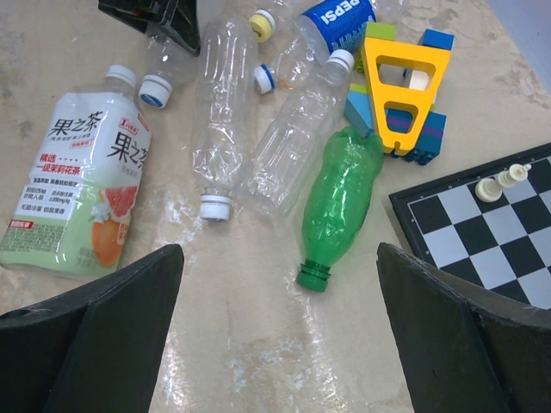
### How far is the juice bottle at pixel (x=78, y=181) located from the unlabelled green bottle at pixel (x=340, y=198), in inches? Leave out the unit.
9.1

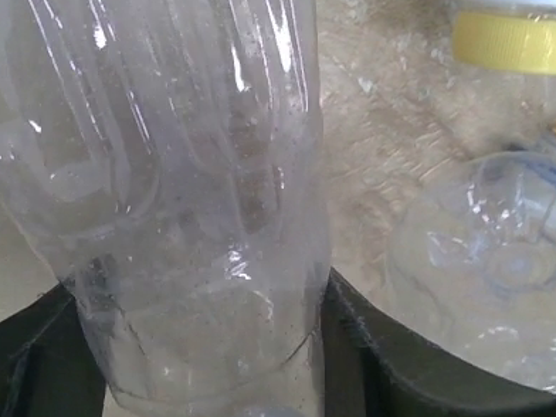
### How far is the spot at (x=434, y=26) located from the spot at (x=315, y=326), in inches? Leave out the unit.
3.6

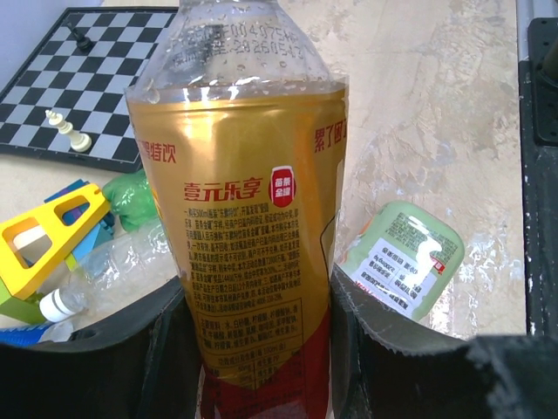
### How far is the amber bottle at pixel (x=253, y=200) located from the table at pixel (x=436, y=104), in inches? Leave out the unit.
16.2

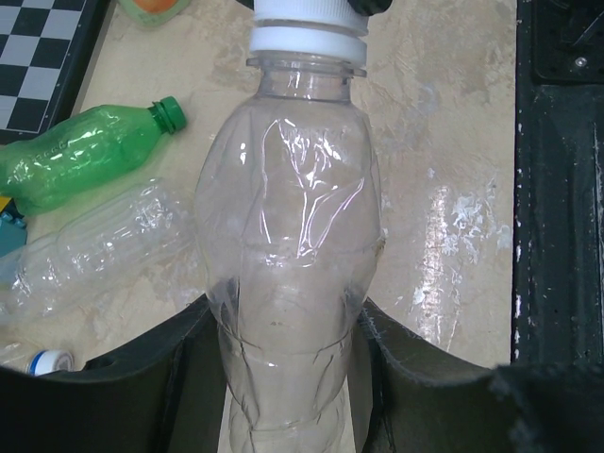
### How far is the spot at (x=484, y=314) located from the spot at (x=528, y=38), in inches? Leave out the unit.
10.5

